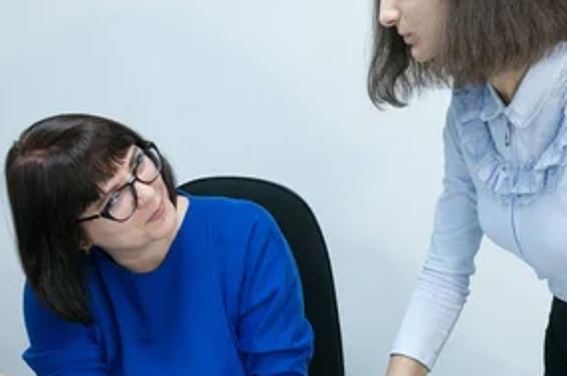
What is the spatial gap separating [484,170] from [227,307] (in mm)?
455

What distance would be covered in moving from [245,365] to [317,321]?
1.09 feet

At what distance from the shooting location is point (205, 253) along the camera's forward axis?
1978 mm

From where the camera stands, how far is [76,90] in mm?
3045

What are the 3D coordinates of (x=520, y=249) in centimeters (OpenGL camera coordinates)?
(30, -8, -174)

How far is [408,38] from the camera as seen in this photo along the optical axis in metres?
1.66

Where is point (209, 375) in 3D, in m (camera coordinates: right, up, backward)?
(-0.10, -0.26, -1.95)

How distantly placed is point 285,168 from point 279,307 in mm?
887

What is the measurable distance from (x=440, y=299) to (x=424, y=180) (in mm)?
912

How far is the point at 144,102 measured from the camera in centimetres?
298

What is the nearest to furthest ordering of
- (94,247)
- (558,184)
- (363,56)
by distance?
(558,184) → (94,247) → (363,56)

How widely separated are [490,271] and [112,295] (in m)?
1.00

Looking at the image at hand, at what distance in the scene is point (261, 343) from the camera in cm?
197

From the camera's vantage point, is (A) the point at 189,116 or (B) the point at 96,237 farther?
(A) the point at 189,116

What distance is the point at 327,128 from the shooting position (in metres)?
2.80

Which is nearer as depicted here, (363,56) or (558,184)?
(558,184)

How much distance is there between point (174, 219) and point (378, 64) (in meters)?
0.37

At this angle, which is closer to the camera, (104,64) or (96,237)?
(96,237)

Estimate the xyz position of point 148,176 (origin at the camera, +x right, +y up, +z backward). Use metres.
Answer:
(-0.18, 0.02, -1.88)

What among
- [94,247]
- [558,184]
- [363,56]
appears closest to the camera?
[558,184]

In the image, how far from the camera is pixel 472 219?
1840mm

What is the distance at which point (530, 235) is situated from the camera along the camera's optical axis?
5.53 ft

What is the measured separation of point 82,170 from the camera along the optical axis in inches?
71.9
